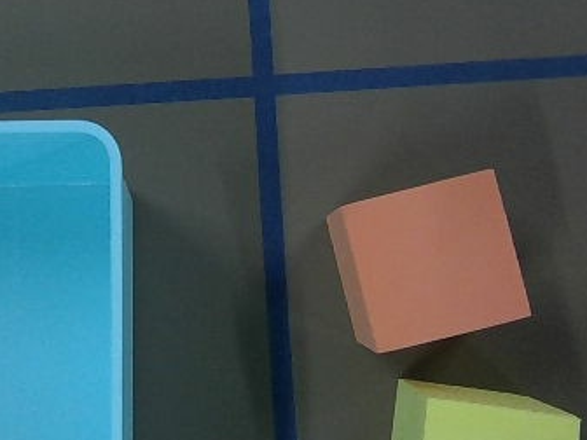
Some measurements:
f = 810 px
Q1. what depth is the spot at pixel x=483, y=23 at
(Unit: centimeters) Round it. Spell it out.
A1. forty centimetres

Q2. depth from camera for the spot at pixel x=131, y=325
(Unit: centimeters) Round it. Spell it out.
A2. thirty-eight centimetres

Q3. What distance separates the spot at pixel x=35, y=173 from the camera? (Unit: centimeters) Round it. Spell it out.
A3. thirty-five centimetres

